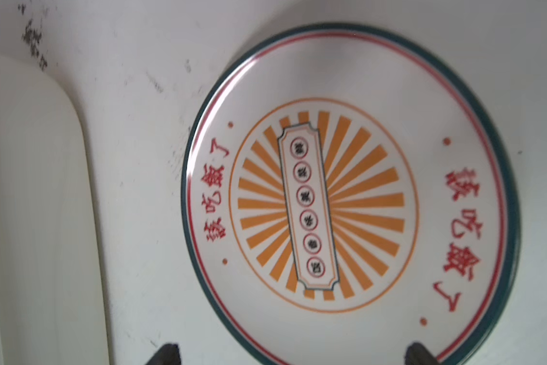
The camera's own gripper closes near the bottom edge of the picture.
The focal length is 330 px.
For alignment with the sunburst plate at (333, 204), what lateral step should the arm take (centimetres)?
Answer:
2.4 cm to the right, approximately.
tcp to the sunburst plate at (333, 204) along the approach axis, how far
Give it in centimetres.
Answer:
9.0 cm ahead.
